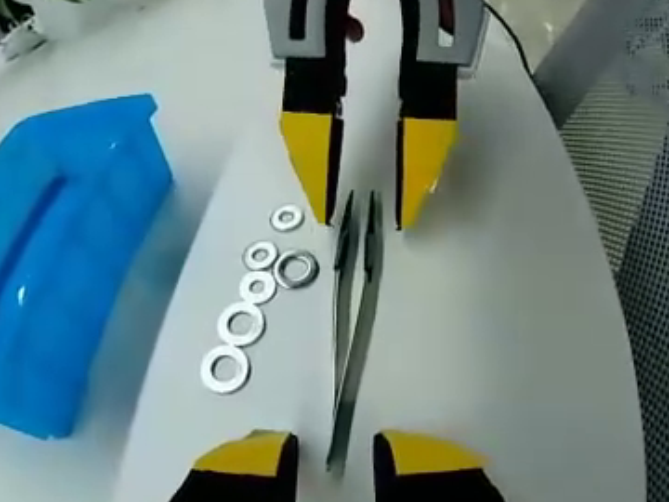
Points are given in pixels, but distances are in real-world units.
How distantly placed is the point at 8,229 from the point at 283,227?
0.18 meters

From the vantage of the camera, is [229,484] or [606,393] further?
[606,393]

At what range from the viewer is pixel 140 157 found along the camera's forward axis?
0.17 meters

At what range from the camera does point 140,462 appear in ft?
0.39

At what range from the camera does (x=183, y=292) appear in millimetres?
163

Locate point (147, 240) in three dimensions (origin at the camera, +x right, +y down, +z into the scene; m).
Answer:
(-0.094, -0.005, 0.183)

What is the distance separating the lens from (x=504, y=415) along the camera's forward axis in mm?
123

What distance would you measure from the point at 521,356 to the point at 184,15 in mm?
495

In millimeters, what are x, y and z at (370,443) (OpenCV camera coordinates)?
(12, 66, 122)

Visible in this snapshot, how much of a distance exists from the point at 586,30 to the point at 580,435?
25.5 centimetres

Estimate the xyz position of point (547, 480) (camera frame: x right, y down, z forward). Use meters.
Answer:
(0.075, 0.081, 0.106)

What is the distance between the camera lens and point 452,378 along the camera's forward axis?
134 millimetres

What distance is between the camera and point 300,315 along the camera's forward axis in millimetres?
154

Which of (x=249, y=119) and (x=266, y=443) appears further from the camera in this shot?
(x=249, y=119)

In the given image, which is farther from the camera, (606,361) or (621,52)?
(621,52)

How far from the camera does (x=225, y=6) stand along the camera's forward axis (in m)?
0.40

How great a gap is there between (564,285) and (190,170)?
203 mm

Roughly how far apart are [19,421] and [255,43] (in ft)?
1.08

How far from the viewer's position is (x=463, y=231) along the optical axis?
0.566 feet

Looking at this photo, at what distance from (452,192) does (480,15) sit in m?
0.09

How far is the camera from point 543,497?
0.10m

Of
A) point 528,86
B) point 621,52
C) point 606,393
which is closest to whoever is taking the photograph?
point 606,393

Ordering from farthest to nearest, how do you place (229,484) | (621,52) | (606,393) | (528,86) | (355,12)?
(355,12), (528,86), (621,52), (606,393), (229,484)
